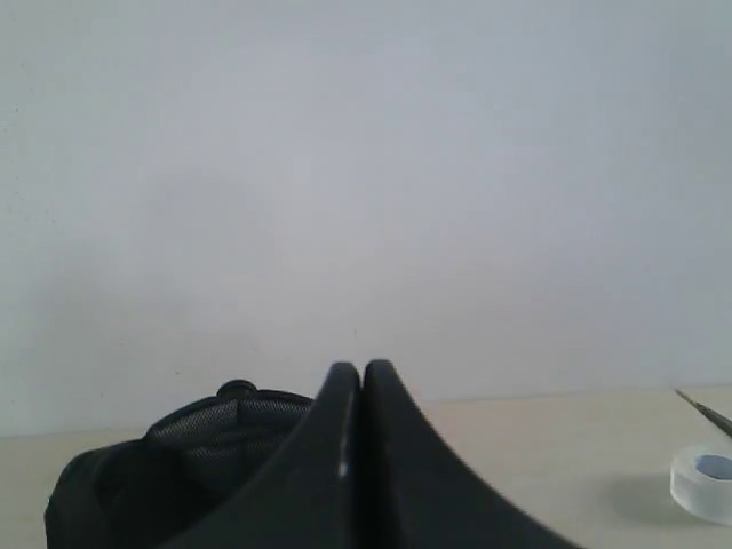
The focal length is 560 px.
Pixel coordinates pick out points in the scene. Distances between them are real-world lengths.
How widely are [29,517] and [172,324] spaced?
0.242 meters

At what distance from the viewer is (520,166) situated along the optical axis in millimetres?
647

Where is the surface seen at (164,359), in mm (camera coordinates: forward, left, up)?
(715, 252, -136)

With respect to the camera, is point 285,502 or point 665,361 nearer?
point 285,502

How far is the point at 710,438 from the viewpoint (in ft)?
1.934

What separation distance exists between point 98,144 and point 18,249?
16.8 centimetres

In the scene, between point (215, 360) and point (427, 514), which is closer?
point (427, 514)

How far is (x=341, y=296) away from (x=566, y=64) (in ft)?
1.199

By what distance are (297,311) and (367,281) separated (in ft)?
0.309

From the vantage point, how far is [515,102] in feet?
2.067

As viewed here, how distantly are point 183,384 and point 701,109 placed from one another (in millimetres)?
691

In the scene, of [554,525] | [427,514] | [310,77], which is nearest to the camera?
[427,514]

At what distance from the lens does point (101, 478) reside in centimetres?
31.2

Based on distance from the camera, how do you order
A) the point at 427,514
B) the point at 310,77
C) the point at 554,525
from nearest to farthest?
the point at 427,514 < the point at 554,525 < the point at 310,77

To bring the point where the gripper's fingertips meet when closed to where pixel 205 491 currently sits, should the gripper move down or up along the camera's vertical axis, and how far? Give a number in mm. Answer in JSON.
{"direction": "down", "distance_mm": 116}

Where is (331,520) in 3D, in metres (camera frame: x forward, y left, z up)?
(0.064, 0.004, -0.030)

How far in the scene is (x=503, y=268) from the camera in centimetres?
67.5

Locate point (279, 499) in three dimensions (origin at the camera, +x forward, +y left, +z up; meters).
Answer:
(0.069, 0.010, -0.030)

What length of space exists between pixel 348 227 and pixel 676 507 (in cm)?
42.0

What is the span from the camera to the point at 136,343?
0.711m

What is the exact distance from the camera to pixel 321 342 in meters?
0.702

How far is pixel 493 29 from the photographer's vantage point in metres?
0.612

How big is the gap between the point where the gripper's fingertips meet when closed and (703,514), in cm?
48.1

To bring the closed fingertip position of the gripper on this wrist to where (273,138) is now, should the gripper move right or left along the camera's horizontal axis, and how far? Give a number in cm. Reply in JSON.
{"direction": "left", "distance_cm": 10.3}

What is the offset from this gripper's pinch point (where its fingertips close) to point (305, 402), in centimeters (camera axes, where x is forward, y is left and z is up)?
(23.9, 3.6, -6.4)

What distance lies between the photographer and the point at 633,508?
1.620ft

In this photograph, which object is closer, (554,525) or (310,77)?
(554,525)
